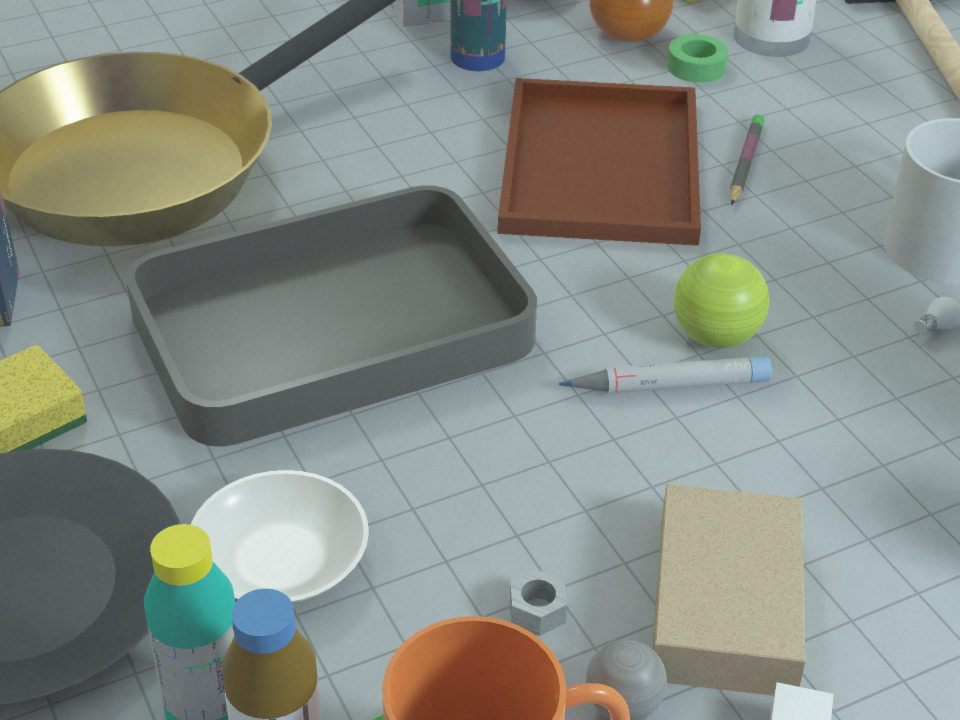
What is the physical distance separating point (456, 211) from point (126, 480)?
347mm

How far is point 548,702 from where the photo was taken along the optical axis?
2.638 ft

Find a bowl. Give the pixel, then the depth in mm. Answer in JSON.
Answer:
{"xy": [284, 533], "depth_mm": 979}

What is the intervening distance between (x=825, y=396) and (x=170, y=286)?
0.478 meters

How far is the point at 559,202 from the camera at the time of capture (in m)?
1.253

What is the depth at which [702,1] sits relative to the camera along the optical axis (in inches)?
59.59

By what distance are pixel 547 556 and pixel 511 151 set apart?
426 mm

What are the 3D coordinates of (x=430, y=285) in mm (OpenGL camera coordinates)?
(-37, 55, -1170)

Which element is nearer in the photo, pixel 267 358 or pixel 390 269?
pixel 267 358

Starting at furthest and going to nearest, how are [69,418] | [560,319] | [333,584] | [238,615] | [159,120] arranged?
1. [159,120]
2. [560,319]
3. [69,418]
4. [333,584]
5. [238,615]

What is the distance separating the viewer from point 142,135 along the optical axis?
4.322ft

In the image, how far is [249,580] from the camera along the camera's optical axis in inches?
37.39

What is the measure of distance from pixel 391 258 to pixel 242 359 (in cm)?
15.4

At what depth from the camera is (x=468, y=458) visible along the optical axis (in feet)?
3.402

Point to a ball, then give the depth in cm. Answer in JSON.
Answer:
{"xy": [721, 300], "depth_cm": 107.9}

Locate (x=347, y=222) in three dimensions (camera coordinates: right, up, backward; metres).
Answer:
(-0.100, 0.104, -1.196)

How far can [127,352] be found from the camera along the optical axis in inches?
43.84

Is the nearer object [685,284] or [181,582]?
[181,582]

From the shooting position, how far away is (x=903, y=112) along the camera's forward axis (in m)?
1.366
